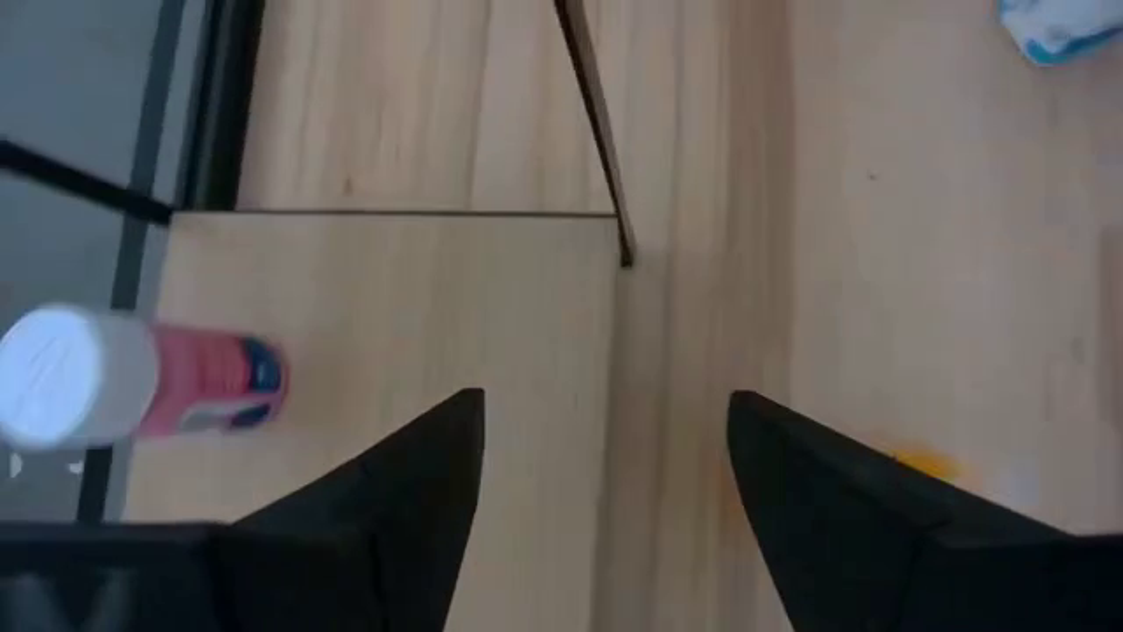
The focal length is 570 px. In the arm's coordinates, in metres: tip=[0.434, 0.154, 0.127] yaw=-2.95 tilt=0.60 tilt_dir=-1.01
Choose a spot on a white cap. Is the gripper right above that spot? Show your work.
White cap: at (79, 360)
Spot straight below the gripper: (668, 429)
Error right in the image: about -0.144 m
Error up in the image: about 0.018 m
Image right, in the arm's axes = (cos(yaw), sin(yaw)) = (cos(-2.95), sin(-2.95)) = (-0.982, -0.190)
Image up, in the arm's axes = (-sin(yaw), cos(yaw)) = (0.190, -0.982)
Move = error right * image right + error up * image up = -0.144 * (-0.982, -0.190) + 0.018 * (0.190, -0.982) = (0.145, 0.010) m
New position = tip + move = (0.434, 0.154) + (0.145, 0.010) = (0.579, 0.164) m
Length of the move = sqrt(0.145^2 + 0.010^2) = 0.145 m
Lined up (within 0.02 m)? 0.145 >= 0.02, so no
